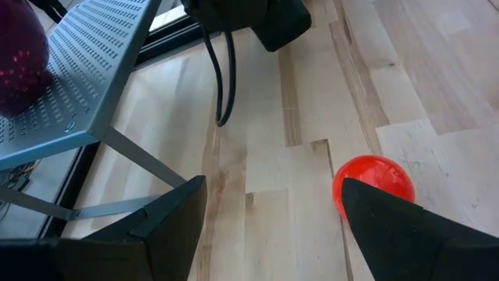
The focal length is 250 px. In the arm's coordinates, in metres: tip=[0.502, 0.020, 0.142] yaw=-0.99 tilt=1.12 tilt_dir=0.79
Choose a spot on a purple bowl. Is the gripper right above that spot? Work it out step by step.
Purple bowl: at (25, 75)
Spot straight below the gripper: (327, 262)
Gap right in the image ~ -0.206 m
Gap up in the image ~ 0.136 m
Image right, in the arm's axes = (cos(yaw), sin(yaw)) = (cos(-0.99), sin(-0.99)) = (0.549, -0.836)
Image up, in the arm's axes = (-sin(yaw), cos(yaw)) = (0.836, 0.549)
Move = gap right * image right + gap up * image up = -0.206 * (0.549, -0.836) + 0.136 * (0.836, 0.549) = (0.001, 0.247) m
Target = tip + move = (0.502, 0.020) + (0.001, 0.247) = (0.503, 0.267) m
Length of the move = sqrt(0.001**2 + 0.247**2) = 0.247 m
Lined up (within 0.02 m)? 0.247 >= 0.02, so no
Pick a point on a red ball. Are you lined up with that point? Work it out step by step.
Red ball: at (371, 168)
Spot straight below the gripper: (327, 262)
Gap right in the image ~ 0.048 m
Gap up in the image ~ 0.045 m
Image right, in the arm's axes = (cos(yaw), sin(yaw)) = (cos(-0.99), sin(-0.99)) = (0.549, -0.836)
Image up, in the arm's axes = (-sin(yaw), cos(yaw)) = (0.836, 0.549)
Move = gap right * image right + gap up * image up = 0.048 * (0.549, -0.836) + 0.045 * (0.836, 0.549) = (0.064, -0.015) m
Target = tip + move = (0.502, 0.020) + (0.064, -0.015) = (0.566, 0.005) m
Length of the move = sqrt(0.064**2 + (-0.015)**2) = 0.066 m
Lined up (within 0.02 m)? 0.066 >= 0.02, so no
